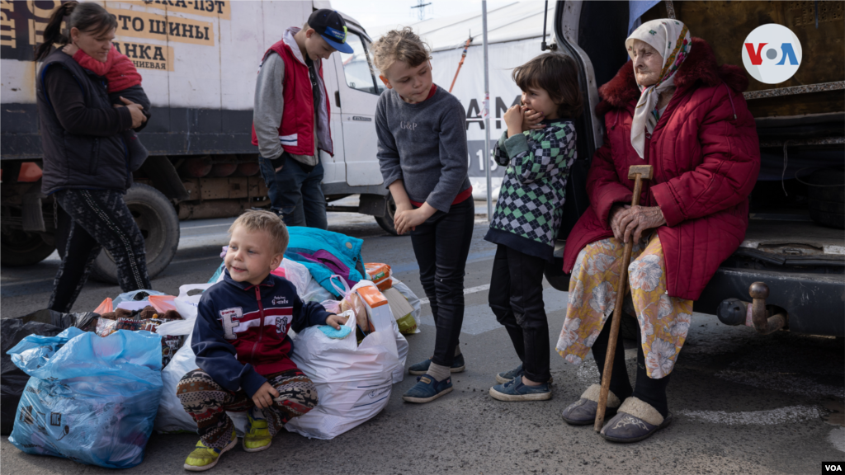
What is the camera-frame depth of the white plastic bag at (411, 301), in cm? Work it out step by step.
Edge pixels: (391, 277), (419, 333)
Actual span across the view ≈ 40.6 cm
Span in pixels = sqrt((419 - 391)^2 + (333 - 277)^2) = 63 px
Focal length ≈ 650 px
Depth = focal length * actual span / span in pixels = 650 * 40.6 / 63 = 418.9 cm
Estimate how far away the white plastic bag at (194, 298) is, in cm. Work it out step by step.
Edge pixels: (176, 305), (214, 283)
Actual span across the view ≈ 22.9 cm
Span in pixels = sqrt((214 - 176)^2 + (305 - 283)^2) = 44 px
Depth = focal length * actual span / span in pixels = 650 * 22.9 / 44 = 338.3 cm
